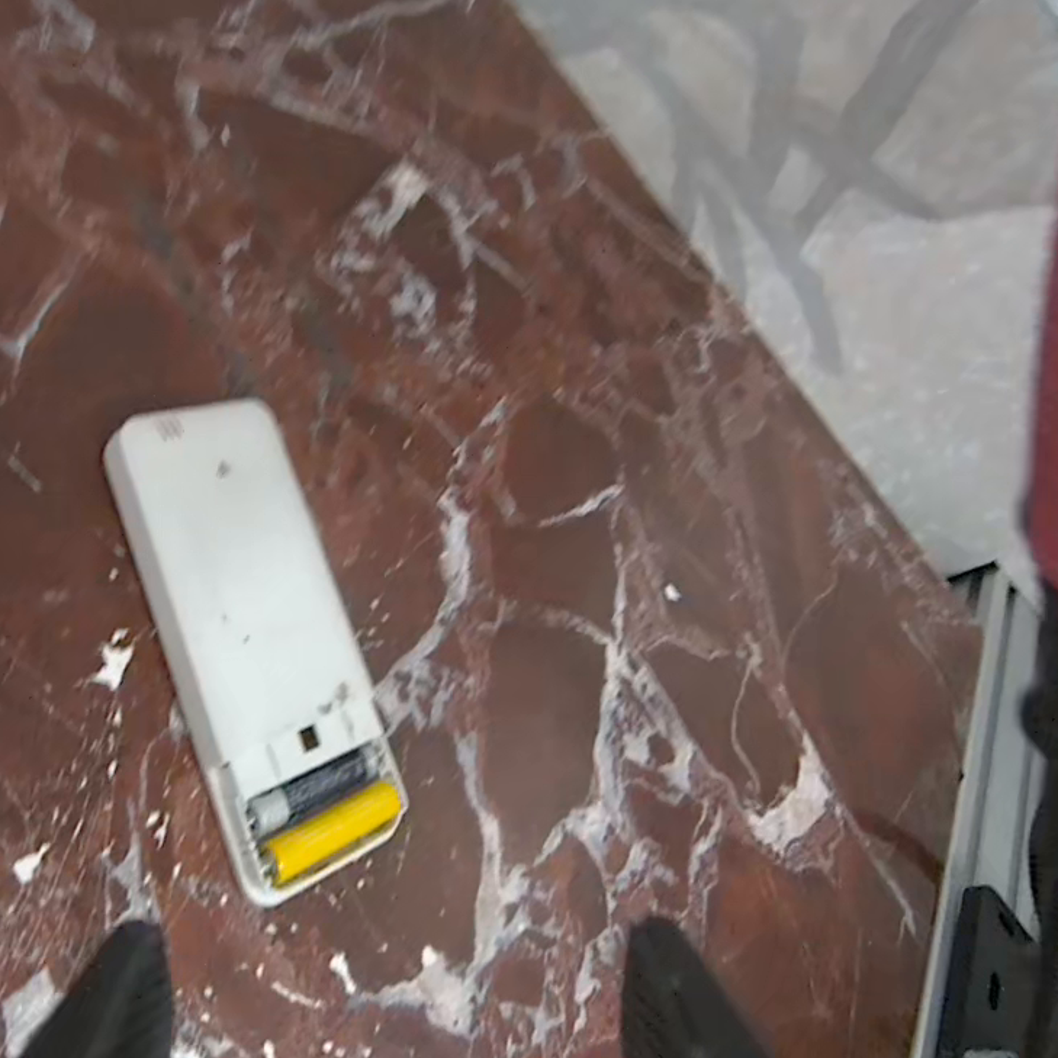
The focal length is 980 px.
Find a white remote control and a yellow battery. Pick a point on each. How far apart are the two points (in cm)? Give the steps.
White remote control: at (240, 608), depth ~ 27.4 cm
Yellow battery: at (334, 826), depth ~ 27.0 cm
Offset in the image plane ~ 6.1 cm
Depth offset = 27.4 - 27.0 = 0.4 cm
Distance = sqrt(offset in the image plane**2 + depth offset**2) = sqrt(6.1**2 + 0.4**2) = 6.1 cm
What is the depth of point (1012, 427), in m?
0.559
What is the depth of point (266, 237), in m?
0.365
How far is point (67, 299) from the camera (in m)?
0.305
